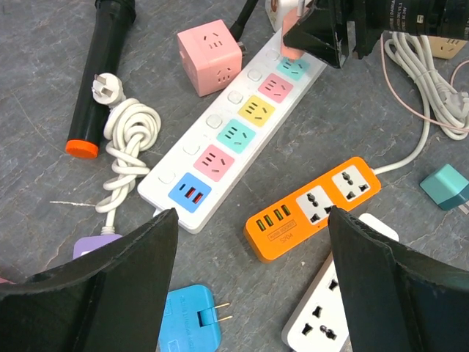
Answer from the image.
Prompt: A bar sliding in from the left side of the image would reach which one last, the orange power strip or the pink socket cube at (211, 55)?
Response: the orange power strip

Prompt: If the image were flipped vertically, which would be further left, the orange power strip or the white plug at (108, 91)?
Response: the white plug

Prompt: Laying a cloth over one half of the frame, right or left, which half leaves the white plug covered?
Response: left

